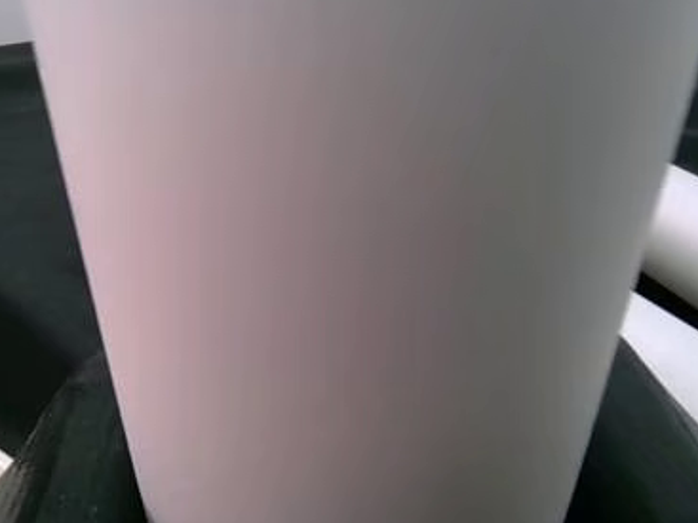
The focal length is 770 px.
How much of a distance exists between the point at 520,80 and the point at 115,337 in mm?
33

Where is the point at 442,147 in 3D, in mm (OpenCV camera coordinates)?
(6, -7, 50)

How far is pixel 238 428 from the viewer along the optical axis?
0.170ft

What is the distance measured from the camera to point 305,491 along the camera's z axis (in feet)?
0.17

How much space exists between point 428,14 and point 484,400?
0.03m

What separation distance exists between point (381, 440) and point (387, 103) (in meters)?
0.02

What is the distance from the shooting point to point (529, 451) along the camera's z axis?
0.06 m

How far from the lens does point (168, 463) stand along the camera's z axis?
5.5cm

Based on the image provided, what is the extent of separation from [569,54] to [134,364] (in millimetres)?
35

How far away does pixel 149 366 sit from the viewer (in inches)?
2.08

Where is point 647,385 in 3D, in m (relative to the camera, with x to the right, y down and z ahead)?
(0.025, 0.011, 0.069)

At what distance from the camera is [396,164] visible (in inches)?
1.96

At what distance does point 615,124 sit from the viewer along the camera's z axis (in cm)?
5.3

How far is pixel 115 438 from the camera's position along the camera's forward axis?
6.3 cm
